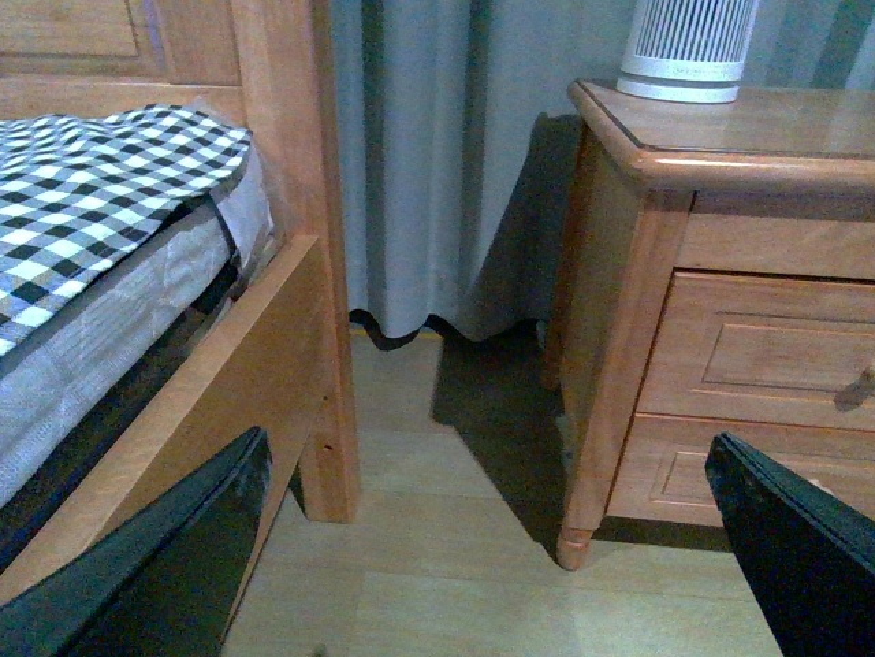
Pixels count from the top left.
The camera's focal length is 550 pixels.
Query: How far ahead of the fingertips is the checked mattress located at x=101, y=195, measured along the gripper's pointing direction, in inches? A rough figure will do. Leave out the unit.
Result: 9
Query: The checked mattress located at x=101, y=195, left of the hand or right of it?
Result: left
